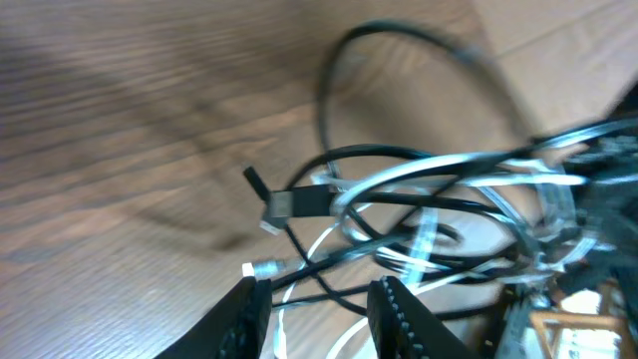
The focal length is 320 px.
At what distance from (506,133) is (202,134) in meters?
0.646

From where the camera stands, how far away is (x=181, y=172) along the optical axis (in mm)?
253

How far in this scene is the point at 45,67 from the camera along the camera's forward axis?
211 millimetres

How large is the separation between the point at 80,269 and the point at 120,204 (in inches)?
1.82

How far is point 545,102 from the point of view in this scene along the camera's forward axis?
0.721 m

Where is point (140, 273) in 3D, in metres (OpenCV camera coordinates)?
(-0.125, 0.065, 0.222)

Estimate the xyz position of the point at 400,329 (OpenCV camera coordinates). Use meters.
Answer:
(0.017, 0.033, 0.071)

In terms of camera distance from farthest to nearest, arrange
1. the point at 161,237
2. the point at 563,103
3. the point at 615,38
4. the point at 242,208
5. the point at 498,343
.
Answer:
the point at 563,103 > the point at 615,38 > the point at 498,343 > the point at 242,208 > the point at 161,237

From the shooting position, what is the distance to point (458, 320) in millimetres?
441

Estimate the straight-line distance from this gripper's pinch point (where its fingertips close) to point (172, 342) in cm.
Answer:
18.5

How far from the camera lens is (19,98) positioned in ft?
0.658

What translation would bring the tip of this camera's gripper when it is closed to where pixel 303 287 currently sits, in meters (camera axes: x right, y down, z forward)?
(-0.015, 0.065, 0.204)

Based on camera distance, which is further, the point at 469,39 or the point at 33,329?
the point at 469,39

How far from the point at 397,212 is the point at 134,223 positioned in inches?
11.29

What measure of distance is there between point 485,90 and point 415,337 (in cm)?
70.9

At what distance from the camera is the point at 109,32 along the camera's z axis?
0.240m

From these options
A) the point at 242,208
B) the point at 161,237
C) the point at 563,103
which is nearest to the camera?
the point at 161,237

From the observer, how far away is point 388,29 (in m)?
0.477

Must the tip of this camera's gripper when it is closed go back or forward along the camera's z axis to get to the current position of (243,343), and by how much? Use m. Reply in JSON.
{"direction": "back", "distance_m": 0.021}

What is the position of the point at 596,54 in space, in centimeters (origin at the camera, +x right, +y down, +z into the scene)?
(54.5, -24.9, 63.4)

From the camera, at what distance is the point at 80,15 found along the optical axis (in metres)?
0.230

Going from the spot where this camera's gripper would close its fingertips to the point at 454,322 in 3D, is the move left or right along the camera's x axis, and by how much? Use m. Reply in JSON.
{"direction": "right", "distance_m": 0.180}

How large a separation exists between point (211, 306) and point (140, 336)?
1.97 inches

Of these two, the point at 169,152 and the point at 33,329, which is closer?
the point at 33,329

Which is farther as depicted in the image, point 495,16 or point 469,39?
point 495,16

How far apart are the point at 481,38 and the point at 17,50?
0.775m

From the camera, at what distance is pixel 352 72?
40.4 centimetres
